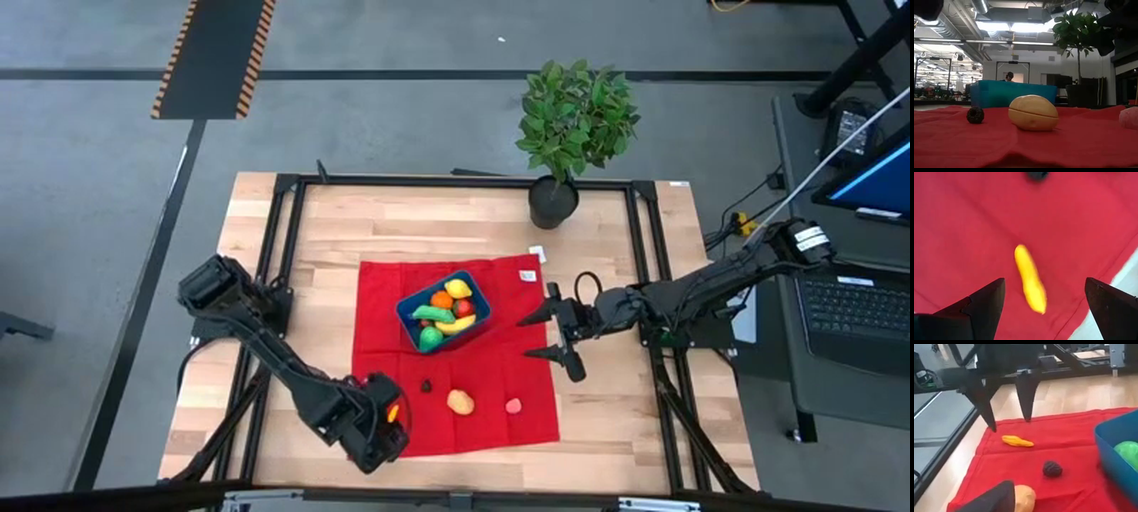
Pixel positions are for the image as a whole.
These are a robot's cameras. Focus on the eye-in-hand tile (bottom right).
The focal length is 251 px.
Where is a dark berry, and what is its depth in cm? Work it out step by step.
Pixel: (1052, 469)
Endpoints: (1042, 469), (1062, 469)
Size in pixels = 1062 - 1042 = 20 px
Real size ≈ 2.7 cm
Distance from the camera = focal length * real size / size in pixels = 251 * 2.7 / 20 = 33.9 cm
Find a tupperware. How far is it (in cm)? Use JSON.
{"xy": [1132, 476], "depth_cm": 26.3}
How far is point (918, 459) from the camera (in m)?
1.96
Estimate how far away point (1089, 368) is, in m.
0.61
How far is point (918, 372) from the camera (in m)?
0.70
